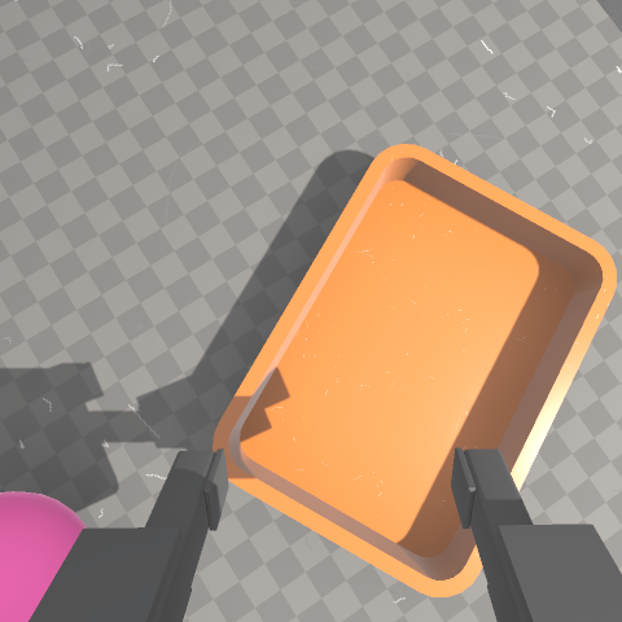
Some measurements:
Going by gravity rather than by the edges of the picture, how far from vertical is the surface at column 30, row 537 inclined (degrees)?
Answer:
27°
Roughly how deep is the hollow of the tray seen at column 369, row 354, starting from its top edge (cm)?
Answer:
2.5 centimetres
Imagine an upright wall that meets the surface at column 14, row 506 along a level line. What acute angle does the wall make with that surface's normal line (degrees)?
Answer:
76°
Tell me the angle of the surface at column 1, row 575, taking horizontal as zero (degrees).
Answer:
38°
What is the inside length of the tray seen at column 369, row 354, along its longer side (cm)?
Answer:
14.9 centimetres
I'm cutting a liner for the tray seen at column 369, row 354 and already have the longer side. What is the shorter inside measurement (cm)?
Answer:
10.6 centimetres
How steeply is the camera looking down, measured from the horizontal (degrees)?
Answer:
82°
